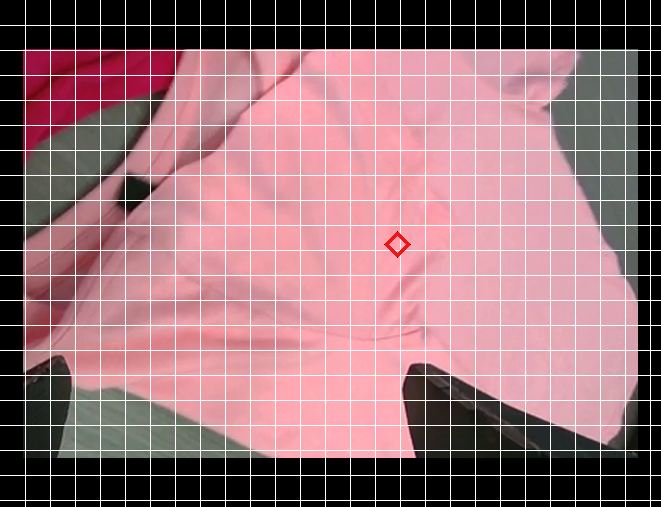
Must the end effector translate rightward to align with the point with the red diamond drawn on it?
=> Yes.
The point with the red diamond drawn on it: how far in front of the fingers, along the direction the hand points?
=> About 6.8in.
